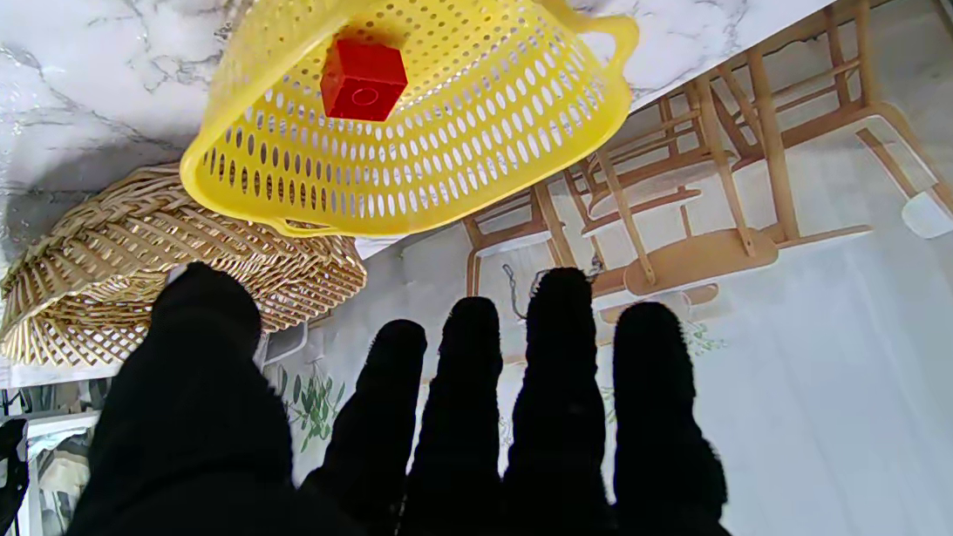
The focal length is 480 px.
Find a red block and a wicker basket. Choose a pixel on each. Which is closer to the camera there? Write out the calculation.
Red block: at (364, 80), depth: about 21.4 cm
Wicker basket: at (85, 281), depth: about 25.0 cm
Comparison: 21.4 < 25.0
Closer to the camera: red block
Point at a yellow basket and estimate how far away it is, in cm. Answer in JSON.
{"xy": [514, 102], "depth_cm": 25.3}
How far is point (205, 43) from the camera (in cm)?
20.7
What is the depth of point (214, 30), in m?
0.202
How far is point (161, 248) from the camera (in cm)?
25.3
